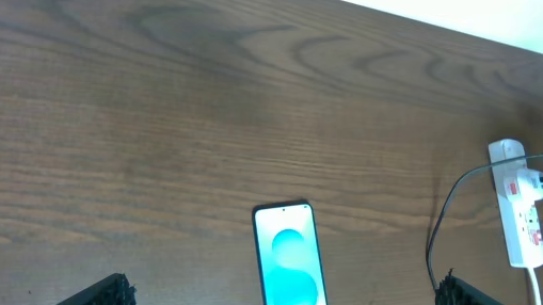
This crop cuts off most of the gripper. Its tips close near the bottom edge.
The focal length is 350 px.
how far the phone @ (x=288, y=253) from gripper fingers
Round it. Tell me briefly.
The phone @ (x=288, y=253) lies roughly 31 centimeters from the fingertips.
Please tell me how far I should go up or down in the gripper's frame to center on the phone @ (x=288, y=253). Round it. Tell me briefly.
Go 19 centimeters down.
